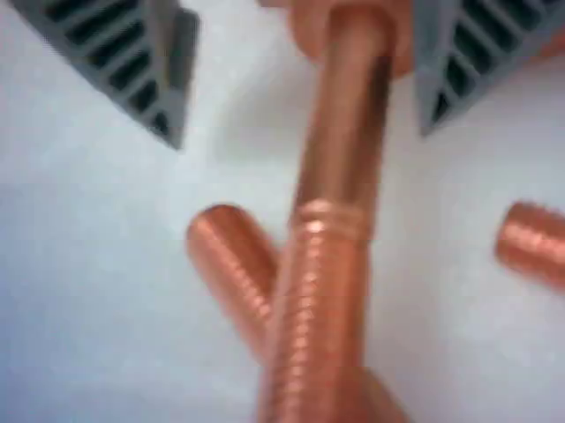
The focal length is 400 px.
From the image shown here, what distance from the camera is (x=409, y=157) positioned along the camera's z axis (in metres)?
0.13

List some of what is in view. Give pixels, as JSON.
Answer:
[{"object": "crossing bolt", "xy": [230, 263]}]

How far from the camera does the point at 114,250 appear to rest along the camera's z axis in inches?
5.77

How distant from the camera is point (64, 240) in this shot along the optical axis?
14.4 cm

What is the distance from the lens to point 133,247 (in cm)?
14.6

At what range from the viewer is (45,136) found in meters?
0.12

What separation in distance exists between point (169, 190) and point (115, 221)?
24 millimetres

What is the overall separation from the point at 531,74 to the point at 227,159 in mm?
93

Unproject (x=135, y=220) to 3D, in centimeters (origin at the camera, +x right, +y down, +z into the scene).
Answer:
(-5.1, 0.3, 14.0)

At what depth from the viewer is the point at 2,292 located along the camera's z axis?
15.6 centimetres

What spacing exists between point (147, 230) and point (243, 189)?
0.04 m

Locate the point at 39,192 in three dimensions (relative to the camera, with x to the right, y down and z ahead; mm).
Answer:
(-81, -6, 134)

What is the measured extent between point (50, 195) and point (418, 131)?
4.77 inches

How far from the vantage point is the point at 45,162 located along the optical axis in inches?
5.04

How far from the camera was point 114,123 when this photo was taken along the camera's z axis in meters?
0.12
